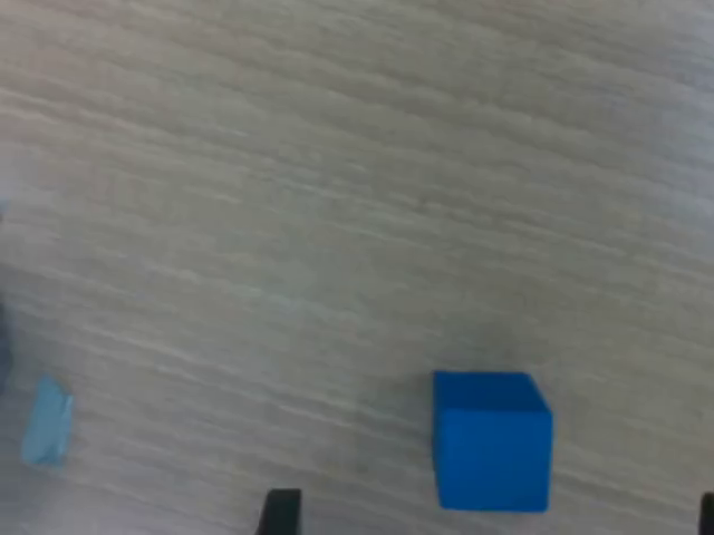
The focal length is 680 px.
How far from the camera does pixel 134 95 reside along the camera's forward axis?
6.57 inches

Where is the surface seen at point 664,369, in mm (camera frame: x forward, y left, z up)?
(179, -80, -26)

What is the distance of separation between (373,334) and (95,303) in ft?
0.24

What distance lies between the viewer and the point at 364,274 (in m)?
0.18

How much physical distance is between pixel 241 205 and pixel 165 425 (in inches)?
2.54

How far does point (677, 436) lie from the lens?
0.18m

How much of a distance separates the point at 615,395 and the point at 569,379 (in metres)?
0.01

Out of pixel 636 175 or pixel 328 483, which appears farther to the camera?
pixel 328 483

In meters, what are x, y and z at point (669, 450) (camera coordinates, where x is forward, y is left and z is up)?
(0.185, -0.084, -0.049)

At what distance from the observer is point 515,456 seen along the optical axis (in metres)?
0.16

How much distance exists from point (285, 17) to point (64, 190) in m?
0.07

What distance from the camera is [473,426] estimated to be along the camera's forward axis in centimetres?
15.8

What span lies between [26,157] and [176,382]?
0.225 ft

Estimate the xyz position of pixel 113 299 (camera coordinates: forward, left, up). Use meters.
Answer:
(0.179, 0.063, -0.008)

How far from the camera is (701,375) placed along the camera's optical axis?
180 millimetres

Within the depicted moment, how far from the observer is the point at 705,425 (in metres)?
0.18

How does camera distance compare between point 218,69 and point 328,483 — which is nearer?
point 218,69

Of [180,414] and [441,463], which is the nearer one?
[441,463]

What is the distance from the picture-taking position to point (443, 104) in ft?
0.54

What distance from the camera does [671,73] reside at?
163 mm
